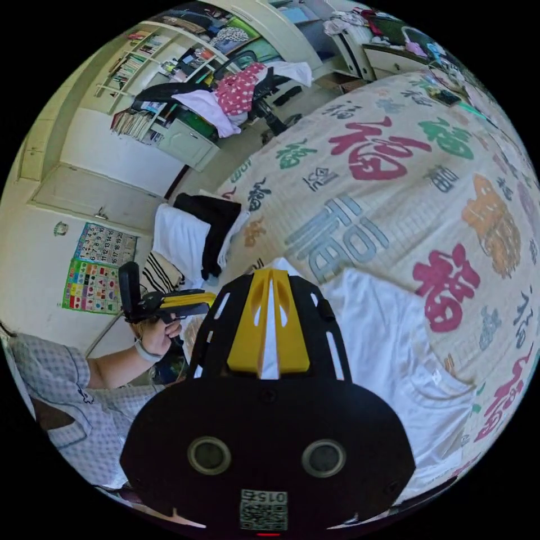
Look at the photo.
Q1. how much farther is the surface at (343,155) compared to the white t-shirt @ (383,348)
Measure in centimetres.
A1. 7.4 centimetres

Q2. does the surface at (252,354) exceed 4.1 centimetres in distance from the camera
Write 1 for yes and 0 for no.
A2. 1

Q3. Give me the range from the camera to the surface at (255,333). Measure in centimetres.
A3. 7.2 centimetres

